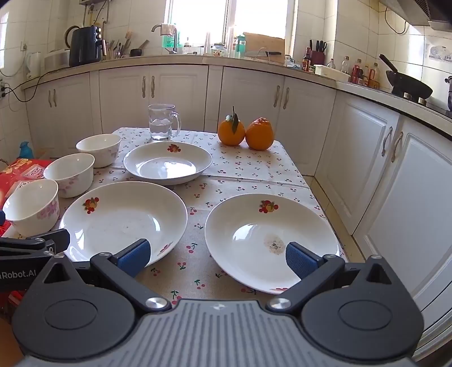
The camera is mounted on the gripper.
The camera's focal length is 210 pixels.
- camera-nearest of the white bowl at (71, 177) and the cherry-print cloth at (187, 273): the cherry-print cloth
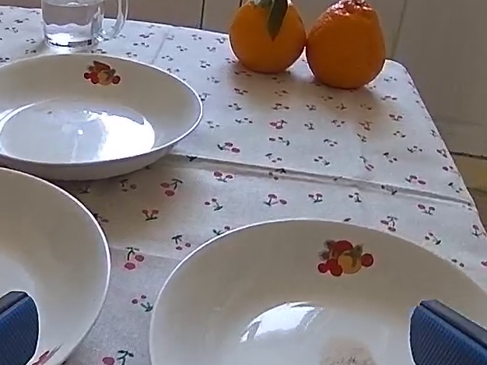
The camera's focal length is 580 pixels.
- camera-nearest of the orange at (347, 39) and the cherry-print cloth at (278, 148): the cherry-print cloth
